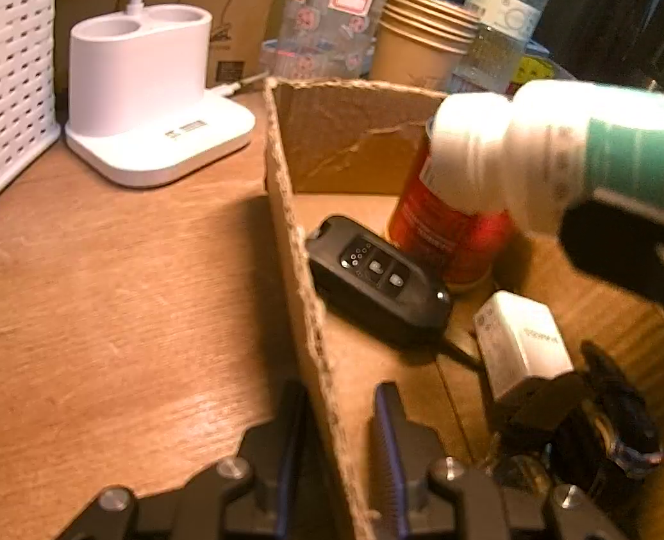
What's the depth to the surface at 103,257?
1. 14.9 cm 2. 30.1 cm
1
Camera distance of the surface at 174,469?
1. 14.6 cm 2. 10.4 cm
2
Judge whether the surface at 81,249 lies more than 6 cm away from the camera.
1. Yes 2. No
1
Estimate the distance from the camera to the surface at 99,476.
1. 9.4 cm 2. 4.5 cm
1
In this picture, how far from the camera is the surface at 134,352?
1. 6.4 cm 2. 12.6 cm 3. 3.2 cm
2
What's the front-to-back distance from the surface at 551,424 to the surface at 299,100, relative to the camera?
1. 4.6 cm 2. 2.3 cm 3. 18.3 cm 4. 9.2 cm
1
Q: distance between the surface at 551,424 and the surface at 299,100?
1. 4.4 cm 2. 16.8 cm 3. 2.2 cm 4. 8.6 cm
2
